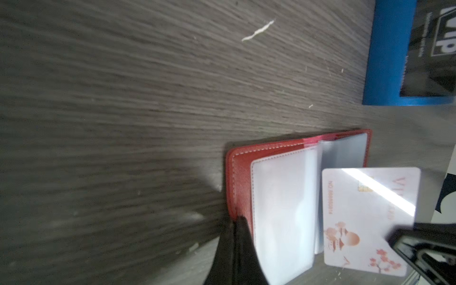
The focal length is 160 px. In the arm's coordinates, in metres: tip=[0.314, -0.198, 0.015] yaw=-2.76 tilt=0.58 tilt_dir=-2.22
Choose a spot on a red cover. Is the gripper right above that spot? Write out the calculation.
Red cover: pixel (241, 155)
Going straight down, the gripper lands at: (228, 226)
Offset right in the picture ≈ 0.006 m
Offset up in the picture ≈ 0.042 m
Picture right, in the arm's axes = (cos(yaw), sin(yaw)) = (cos(-2.76), sin(-2.76)) = (-0.928, -0.372)
Picture up, in the arm's axes = (-sin(yaw), cos(yaw)) = (0.372, -0.928)
Move = offset right × picture right + offset up × picture up = 0.006 × (-0.928, -0.372) + 0.042 × (0.372, -0.928) = (0.010, -0.041) m
Goal = tip + move = (0.314, -0.198) + (0.010, -0.041) = (0.324, -0.239) m
Distance to move = √(0.010² + (-0.041)²) = 0.042 m
Lined up (within 0.02 m)? 0.042 ≥ 0.02, so no
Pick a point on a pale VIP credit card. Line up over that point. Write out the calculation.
Pale VIP credit card: pixel (369, 197)
Going straight down, the gripper lands at: (228, 226)
Offset right in the picture ≈ 0.095 m
Offset up in the picture ≈ 0.008 m
Picture right, in the arm's axes = (cos(yaw), sin(yaw)) = (cos(-2.76), sin(-2.76)) = (-0.928, -0.372)
Picture up, in the arm's axes = (-sin(yaw), cos(yaw)) = (0.372, -0.928)
Move = offset right × picture right + offset up × picture up = 0.095 × (-0.928, -0.372) + 0.008 × (0.372, -0.928) = (-0.085, -0.043) m
Goal = tip + move = (0.314, -0.198) + (-0.085, -0.043) = (0.229, -0.241) m
Distance to move = √((-0.085)² + (-0.043)²) = 0.095 m
Lined up before moving (within 0.02 m)? 0.095 ≥ 0.02, so no
